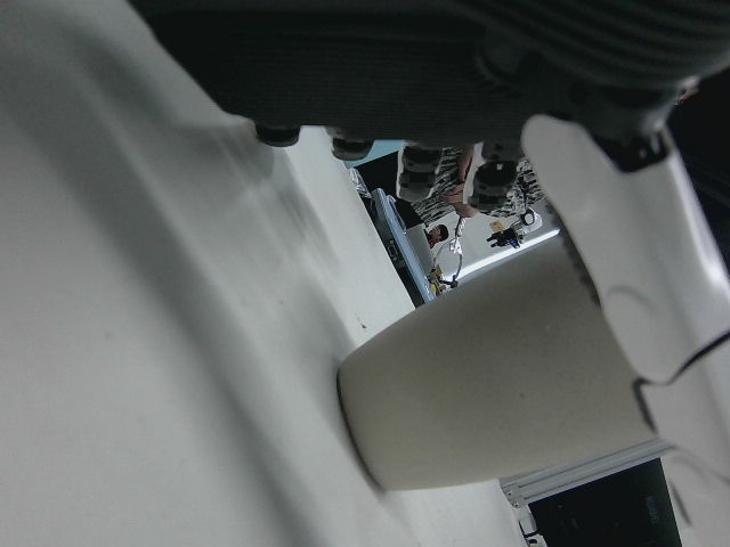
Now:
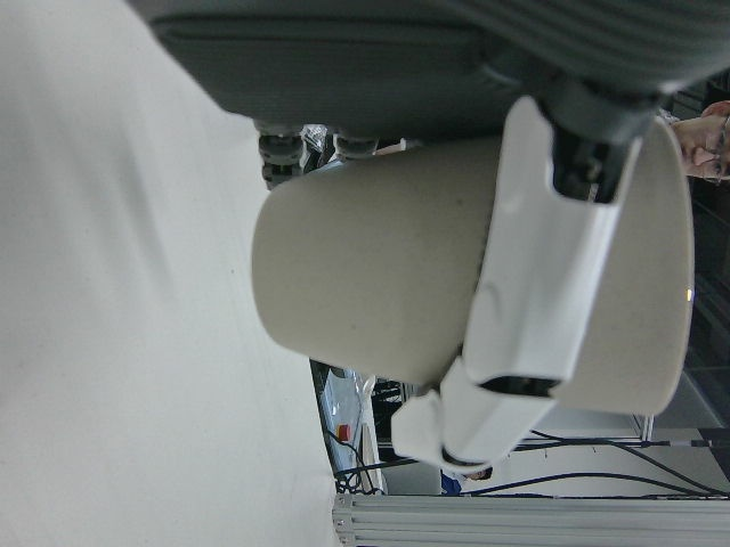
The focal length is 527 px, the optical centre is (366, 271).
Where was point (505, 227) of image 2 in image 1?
moved
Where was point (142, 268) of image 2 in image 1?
hidden
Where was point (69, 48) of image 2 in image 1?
[333, 243]
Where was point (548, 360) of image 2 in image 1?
moved
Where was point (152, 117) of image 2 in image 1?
[355, 249]
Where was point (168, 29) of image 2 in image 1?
on the gripper
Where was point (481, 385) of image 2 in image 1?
on the gripper
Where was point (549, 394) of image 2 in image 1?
on the gripper
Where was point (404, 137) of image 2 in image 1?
on the gripper
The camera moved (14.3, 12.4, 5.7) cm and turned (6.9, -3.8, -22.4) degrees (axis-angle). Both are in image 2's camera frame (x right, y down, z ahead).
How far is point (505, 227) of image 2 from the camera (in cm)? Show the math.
In image 1: it moved, so can't triangulate
Estimated depth ≈ 8.1 cm
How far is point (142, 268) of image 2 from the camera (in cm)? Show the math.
In image 1: hidden, so can't triangulate
Estimated depth ≈ 30.2 cm
